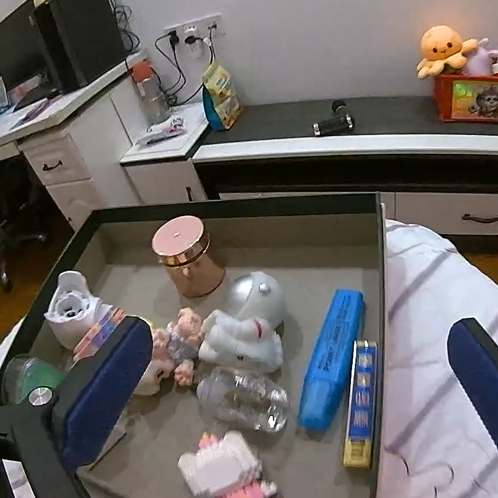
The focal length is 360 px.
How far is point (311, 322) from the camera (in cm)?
24.6
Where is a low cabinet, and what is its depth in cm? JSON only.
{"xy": [379, 155], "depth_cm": 93.8}
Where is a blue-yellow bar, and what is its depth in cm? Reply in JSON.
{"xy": [361, 402], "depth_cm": 17.8}
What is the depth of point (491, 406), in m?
0.07
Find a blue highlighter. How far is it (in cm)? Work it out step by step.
Position in the image: (332, 359)
Opposite edges: (310, 356), (351, 365)
Size in pixels = sqrt((351 - 310)**2 + (365 - 356)**2) = 42 px
Real size ~ 2.6 cm
Distance from the camera = focal length * real size / size in pixels = 360 * 2.6 / 42 = 22.3 cm
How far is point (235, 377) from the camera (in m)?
0.20
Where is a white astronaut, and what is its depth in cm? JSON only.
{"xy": [247, 321], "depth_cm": 20.1}
